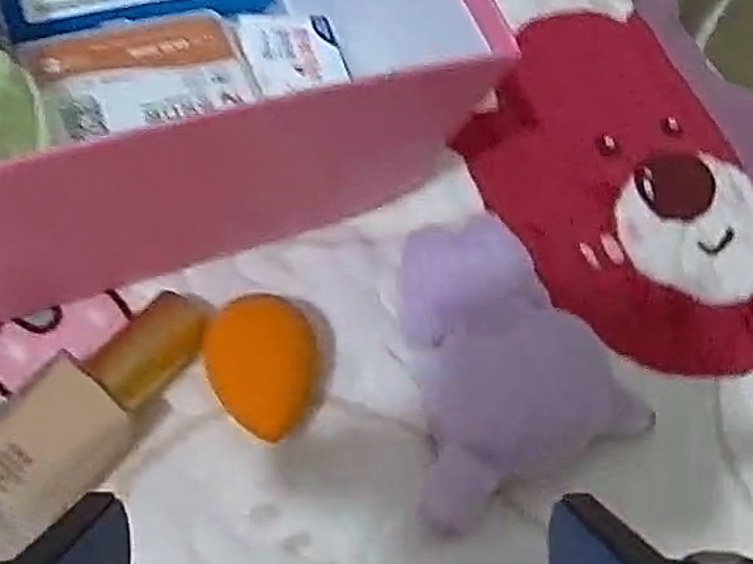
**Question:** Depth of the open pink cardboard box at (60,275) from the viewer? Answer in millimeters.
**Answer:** The depth is 318mm.

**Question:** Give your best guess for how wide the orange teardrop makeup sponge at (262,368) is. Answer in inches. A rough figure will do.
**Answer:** Something like 2in.

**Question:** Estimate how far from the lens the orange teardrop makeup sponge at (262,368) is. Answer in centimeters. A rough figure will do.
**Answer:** About 33cm from the camera.

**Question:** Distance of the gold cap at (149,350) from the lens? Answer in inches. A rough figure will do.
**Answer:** Its depth is about 13in.

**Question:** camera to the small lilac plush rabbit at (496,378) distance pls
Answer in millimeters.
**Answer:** 393mm, roughly.

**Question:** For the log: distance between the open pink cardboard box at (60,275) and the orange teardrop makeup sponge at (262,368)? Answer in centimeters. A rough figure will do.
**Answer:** Roughly 8cm in a straight line.

